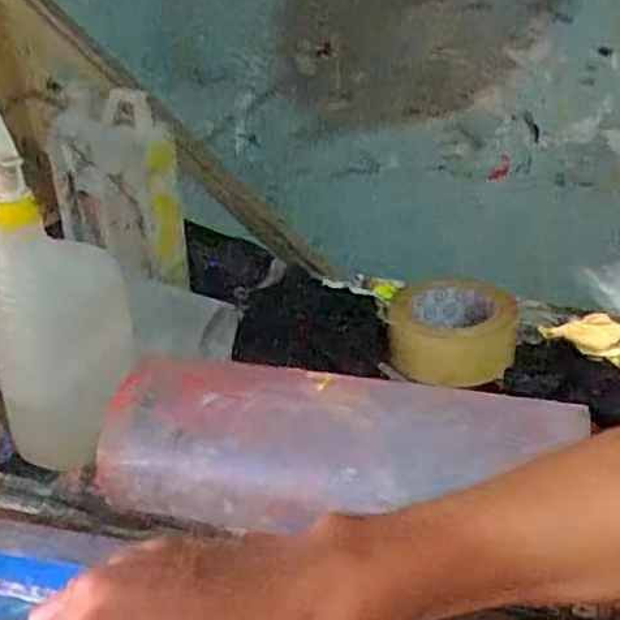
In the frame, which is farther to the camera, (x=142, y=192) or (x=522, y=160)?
(x=522, y=160)

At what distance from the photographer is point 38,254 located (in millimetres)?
527

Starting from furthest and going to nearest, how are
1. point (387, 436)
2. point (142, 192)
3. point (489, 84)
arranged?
point (489, 84)
point (142, 192)
point (387, 436)

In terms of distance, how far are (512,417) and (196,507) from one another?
8.37 inches

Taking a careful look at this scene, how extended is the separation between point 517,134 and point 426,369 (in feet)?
1.50

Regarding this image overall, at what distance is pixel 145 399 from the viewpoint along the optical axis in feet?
1.70

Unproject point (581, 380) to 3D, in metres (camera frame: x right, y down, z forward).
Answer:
(0.231, 0.060, 0.644)

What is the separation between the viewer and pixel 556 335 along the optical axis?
2.218 ft

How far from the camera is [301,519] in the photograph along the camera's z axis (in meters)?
0.50

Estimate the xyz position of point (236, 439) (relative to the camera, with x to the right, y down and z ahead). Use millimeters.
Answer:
(-47, 84, 505)

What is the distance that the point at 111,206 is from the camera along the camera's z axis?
722 mm

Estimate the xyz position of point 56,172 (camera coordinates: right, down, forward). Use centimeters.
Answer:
(-22.3, -12.0, 73.3)

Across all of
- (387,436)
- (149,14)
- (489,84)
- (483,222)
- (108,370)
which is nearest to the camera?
(387,436)

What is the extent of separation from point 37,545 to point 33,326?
0.14 m

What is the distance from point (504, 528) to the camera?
29.7 cm

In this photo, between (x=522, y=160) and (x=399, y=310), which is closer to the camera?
(x=399, y=310)

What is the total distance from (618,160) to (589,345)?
1.284 feet

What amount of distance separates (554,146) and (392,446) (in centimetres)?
67.4

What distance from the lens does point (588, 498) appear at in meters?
0.31

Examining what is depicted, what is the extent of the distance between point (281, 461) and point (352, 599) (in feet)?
0.74

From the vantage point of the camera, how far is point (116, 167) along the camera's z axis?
2.320 feet

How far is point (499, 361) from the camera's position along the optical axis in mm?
654

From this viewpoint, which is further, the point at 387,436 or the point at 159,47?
the point at 159,47
